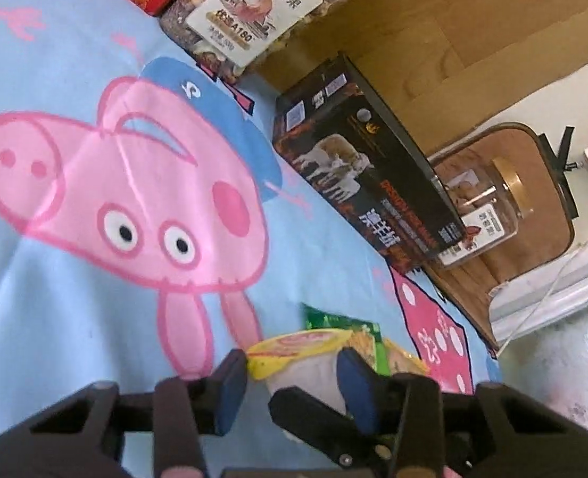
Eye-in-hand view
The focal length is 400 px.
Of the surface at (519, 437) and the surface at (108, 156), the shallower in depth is the surface at (519, 437).
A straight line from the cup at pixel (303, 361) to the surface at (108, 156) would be 12.3 centimeters long.
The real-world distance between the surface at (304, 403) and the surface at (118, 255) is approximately 9.2 centimeters.
